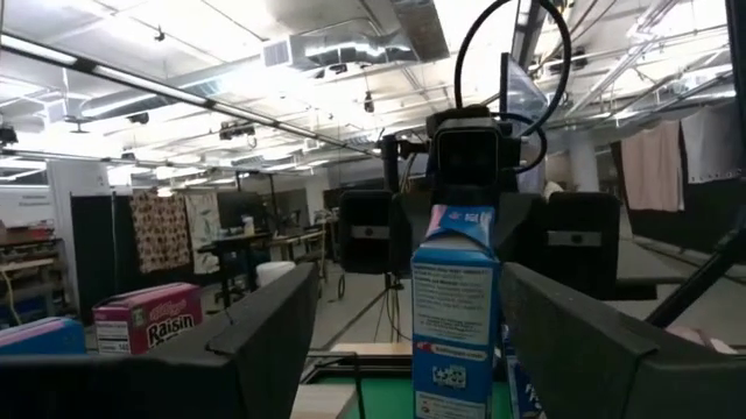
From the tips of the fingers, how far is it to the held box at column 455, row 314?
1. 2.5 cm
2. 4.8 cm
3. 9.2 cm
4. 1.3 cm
2. 4.8 cm
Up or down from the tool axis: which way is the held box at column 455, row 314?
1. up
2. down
2. down
